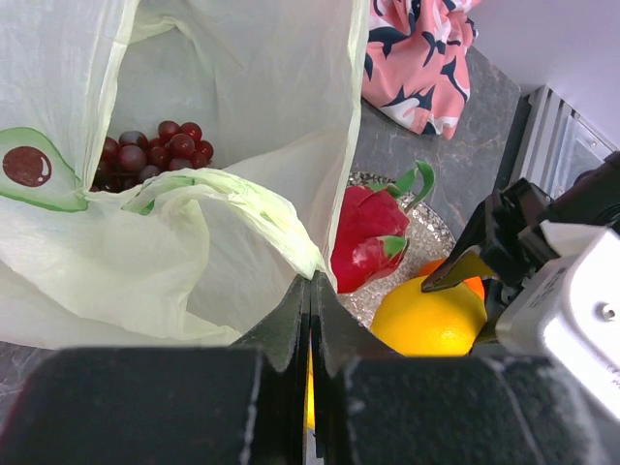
Please tell me the depth of the point at 192,334 as seen from the camera.
A. 20 centimeters B. 10 centimeters C. 5 centimeters D. 39 centimeters
Answer: A.
How far is the point at 465,345 from me, looking through this camera?
A. 39 centimeters B. 18 centimeters C. 57 centimeters D. 26 centimeters
Answer: D.
Quick sanity check: the point at 519,332 more than 6.8 centimeters out from the camera?
A. Yes B. No
Answer: A.
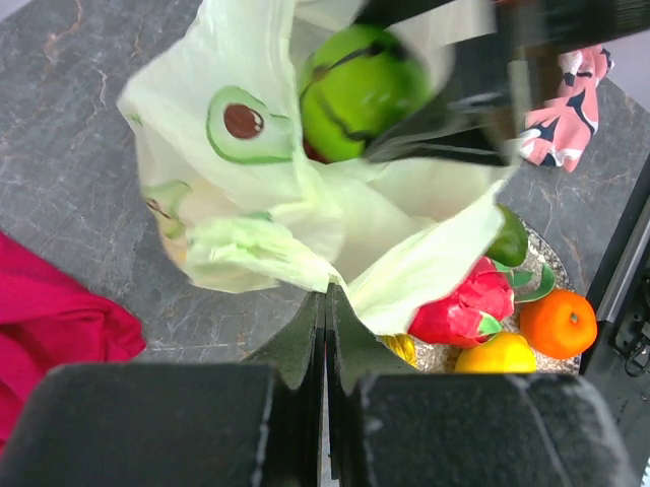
Please tell me the depth of the point at 471,297 as seen from the camera.
A. 22 centimeters B. 34 centimeters
Answer: B.
How far is the point at 498,151 from me, looking through this camera?
A. 37 centimeters B. 72 centimeters C. 19 centimeters D. 10 centimeters
Answer: C.
Quick sanity check: the point at 224,341 more than 93 centimeters out from the camera?
A. No B. Yes
Answer: A.
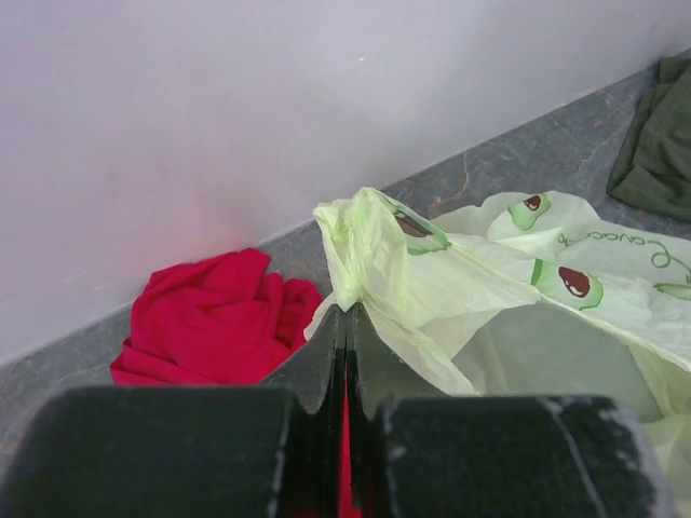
Please tell me the depth of the point at 16,433 as seen from the camera.
A. 42 centimeters B. 10 centimeters C. 20 centimeters D. 5 centimeters
Answer: A.
How far is the point at 456,110 from me, looking through this camera?
A. 45 centimeters B. 67 centimeters
Answer: A.
Quick sanity check: the point at 371,43 more than 20 centimeters out from the camera?
A. Yes B. No
Answer: A.
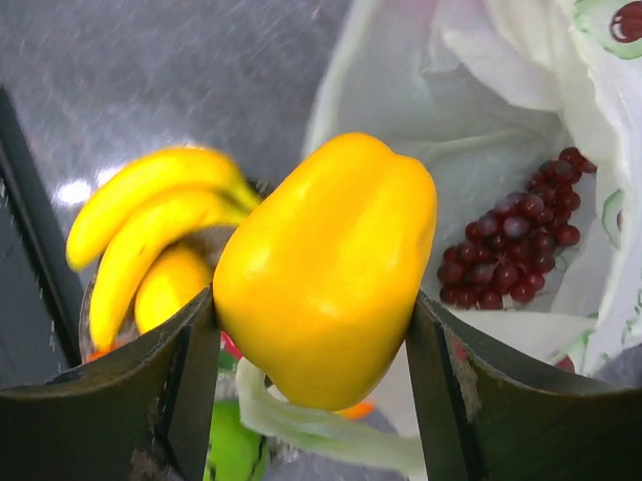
Please tell me the depth of the point at 587,464 as seen from the camera.
A. 5 centimeters B. 11 centimeters
Answer: A.
How far is the point at 635,161 from me, looking through this camera?
A. 13 centimeters B. 22 centimeters
Answer: B.
Quick sanity check: the point at 172,444 more than 20 centimeters out from the camera?
A. No B. Yes
Answer: A.
